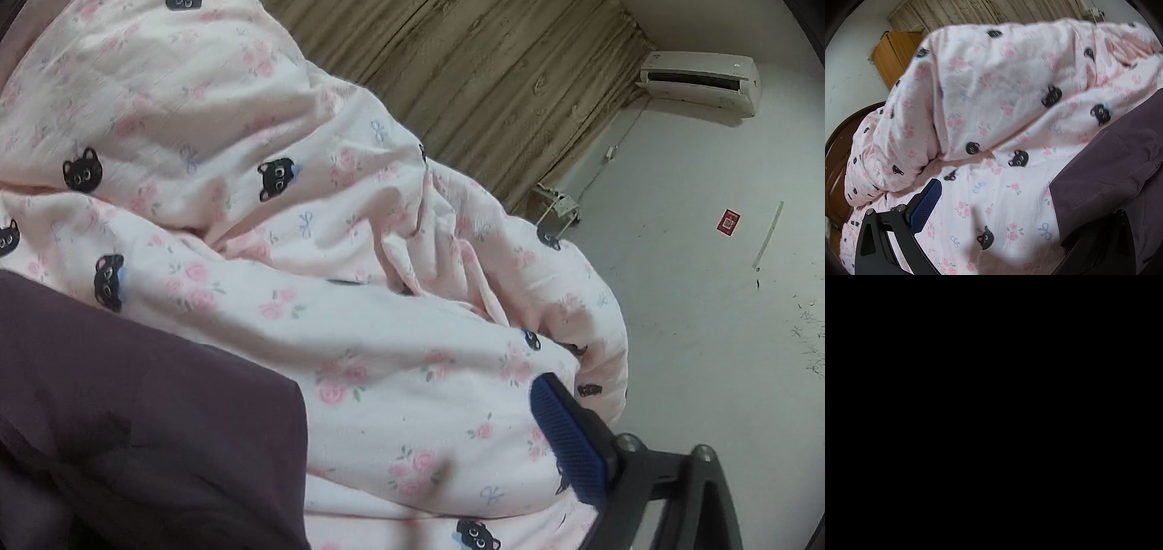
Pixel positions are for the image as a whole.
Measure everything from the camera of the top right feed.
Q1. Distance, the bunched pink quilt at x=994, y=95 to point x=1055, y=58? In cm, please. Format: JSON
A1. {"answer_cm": 10.0}

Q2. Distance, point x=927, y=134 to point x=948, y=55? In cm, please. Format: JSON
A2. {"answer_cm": 15.0}

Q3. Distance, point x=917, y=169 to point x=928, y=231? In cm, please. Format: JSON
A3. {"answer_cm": 14.9}

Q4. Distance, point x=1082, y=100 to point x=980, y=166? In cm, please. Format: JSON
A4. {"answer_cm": 17.7}

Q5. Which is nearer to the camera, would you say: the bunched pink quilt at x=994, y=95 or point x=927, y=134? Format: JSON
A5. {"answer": "bunched pink quilt at x=994, y=95"}

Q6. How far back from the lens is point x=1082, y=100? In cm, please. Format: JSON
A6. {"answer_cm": 13.7}

